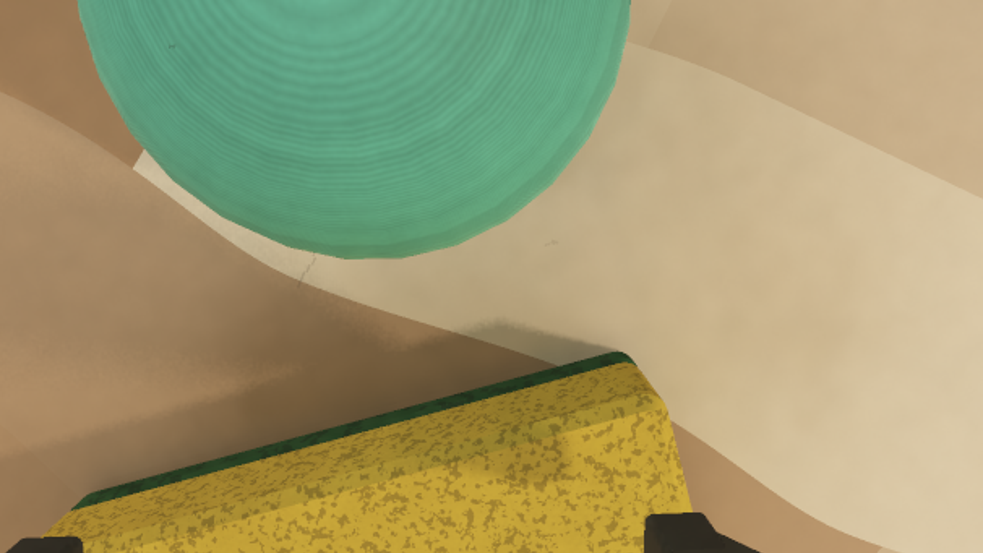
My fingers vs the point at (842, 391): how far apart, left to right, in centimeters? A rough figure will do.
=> Right by 9 centimeters
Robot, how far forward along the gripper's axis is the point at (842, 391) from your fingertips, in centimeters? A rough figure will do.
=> 4 centimeters
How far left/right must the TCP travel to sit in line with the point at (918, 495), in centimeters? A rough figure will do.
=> Right by 10 centimeters
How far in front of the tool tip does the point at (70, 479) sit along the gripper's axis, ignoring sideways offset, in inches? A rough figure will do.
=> 2 inches
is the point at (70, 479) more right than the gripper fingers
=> No
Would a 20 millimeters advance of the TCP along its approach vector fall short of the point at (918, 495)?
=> Yes
